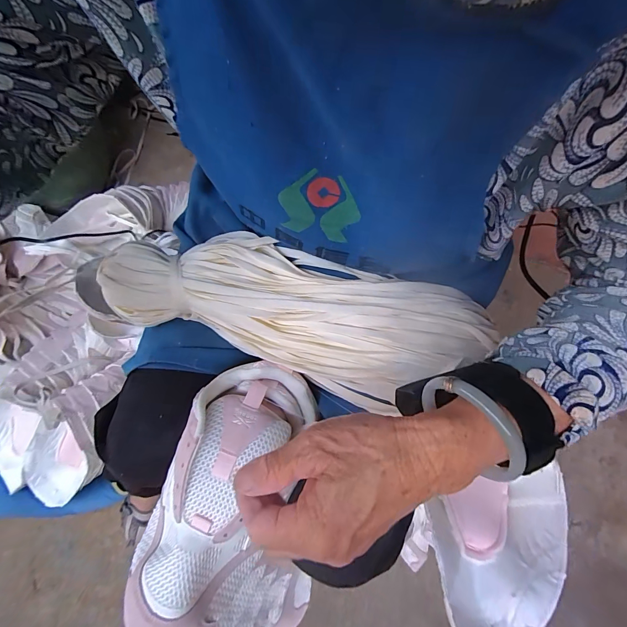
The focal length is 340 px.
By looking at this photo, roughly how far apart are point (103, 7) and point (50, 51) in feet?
0.228

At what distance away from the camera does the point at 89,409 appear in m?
0.562

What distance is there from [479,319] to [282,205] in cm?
22.2

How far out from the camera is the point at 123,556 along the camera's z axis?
0.691 m

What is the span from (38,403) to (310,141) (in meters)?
0.658

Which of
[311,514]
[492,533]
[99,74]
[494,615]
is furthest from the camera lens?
[492,533]

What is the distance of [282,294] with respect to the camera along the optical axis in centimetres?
31.8

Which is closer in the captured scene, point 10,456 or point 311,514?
point 311,514

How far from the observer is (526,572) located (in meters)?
0.326

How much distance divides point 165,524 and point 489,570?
1.025 ft

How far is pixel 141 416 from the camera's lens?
0.336m

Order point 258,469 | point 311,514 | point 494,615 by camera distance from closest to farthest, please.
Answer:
point 311,514
point 258,469
point 494,615

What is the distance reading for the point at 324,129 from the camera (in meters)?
0.205

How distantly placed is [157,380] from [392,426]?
0.858ft

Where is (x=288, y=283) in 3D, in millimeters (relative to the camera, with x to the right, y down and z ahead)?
(-23, -28, 322)

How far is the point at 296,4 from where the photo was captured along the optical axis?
154 millimetres

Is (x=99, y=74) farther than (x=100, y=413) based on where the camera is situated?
No

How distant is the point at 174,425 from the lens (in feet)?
1.075

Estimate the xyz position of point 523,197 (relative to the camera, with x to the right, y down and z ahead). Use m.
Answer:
(0.134, -0.074, 0.212)

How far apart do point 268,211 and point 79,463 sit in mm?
651

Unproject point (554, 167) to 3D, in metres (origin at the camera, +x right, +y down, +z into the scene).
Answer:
(0.133, -0.081, 0.184)

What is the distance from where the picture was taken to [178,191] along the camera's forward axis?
0.743 metres

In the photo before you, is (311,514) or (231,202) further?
(231,202)
